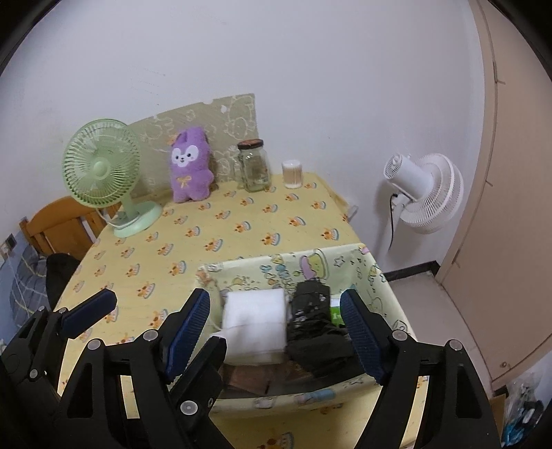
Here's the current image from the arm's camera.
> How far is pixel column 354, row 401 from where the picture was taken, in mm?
172 millimeters
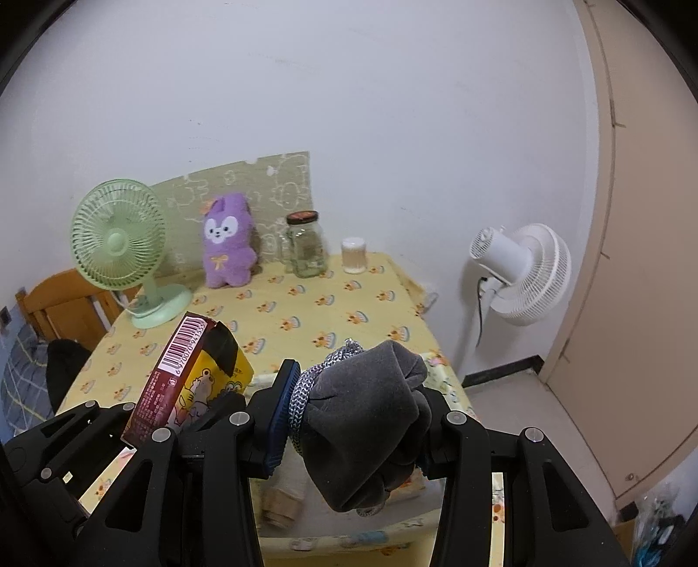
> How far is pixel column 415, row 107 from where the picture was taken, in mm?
530 millimeters
